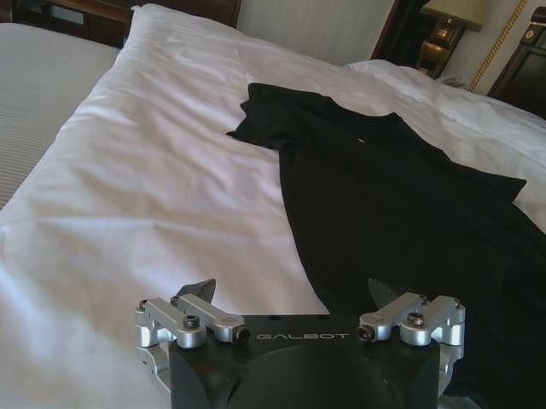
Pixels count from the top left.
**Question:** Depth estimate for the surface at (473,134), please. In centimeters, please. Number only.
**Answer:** 102.6

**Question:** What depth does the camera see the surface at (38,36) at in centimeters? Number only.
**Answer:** 119.2

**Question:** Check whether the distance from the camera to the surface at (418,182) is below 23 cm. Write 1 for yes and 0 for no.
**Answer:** 0

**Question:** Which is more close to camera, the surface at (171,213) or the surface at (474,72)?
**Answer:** surface at (171,213)

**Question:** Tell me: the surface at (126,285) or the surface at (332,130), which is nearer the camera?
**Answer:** surface at (126,285)

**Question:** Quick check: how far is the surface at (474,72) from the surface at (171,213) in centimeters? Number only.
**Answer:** 271.2

